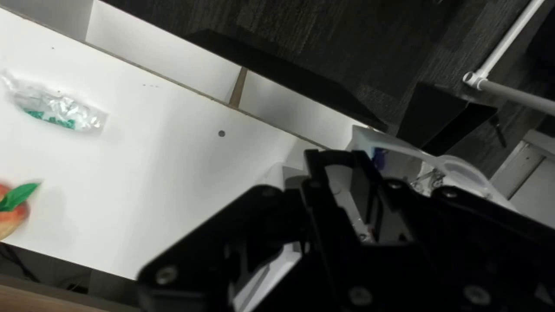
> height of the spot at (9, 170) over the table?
0 mm.
